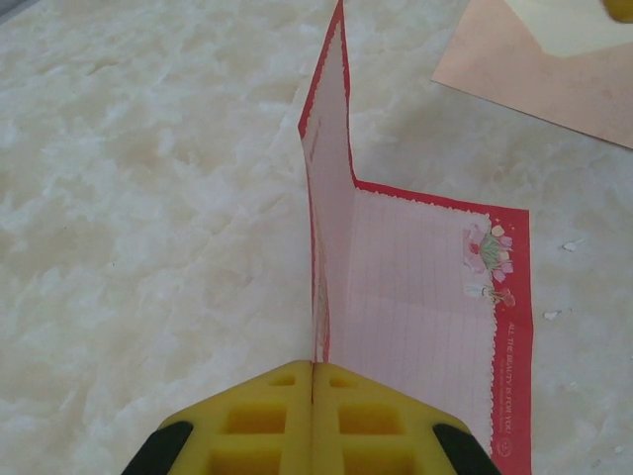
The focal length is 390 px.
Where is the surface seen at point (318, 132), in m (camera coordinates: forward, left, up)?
(0.144, -0.003, 0.040)

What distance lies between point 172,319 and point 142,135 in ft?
0.506

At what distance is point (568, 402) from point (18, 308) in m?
0.369

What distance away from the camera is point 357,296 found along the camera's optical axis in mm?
260

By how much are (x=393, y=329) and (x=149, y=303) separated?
167 millimetres

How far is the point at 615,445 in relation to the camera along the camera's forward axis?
223 millimetres

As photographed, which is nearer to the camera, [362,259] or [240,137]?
[362,259]

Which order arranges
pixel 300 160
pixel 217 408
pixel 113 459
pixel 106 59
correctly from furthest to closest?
pixel 106 59 > pixel 300 160 > pixel 113 459 > pixel 217 408

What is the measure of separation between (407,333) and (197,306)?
0.142 meters

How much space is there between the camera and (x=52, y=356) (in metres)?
0.261

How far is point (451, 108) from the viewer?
11.97 inches

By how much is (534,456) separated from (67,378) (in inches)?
11.64

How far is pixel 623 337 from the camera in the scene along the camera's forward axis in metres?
0.242

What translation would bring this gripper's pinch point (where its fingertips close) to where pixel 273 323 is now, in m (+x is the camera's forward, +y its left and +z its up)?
(0.165, 0.025, -0.020)

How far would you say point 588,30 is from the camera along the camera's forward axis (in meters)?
0.320

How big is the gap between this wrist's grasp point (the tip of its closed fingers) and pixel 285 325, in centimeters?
16.7

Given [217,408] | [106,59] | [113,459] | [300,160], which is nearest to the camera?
[217,408]

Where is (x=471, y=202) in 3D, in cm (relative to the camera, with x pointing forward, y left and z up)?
(27.8, -11.6, 2.7)

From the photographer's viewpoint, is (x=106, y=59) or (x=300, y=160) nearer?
(x=300, y=160)

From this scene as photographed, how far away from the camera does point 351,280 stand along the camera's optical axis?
0.863 ft

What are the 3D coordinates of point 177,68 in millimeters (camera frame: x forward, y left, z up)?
(335, 115, 149)

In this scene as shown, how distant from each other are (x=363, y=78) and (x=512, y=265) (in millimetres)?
186

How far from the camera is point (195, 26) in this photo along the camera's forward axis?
34.9cm

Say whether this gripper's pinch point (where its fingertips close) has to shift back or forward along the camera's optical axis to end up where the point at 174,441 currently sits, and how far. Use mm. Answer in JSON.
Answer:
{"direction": "back", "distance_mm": 34}

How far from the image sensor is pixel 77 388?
0.833 ft

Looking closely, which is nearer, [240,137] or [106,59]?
[240,137]

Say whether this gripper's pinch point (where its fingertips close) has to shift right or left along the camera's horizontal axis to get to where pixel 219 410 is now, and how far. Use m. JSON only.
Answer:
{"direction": "left", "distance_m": 0.017}
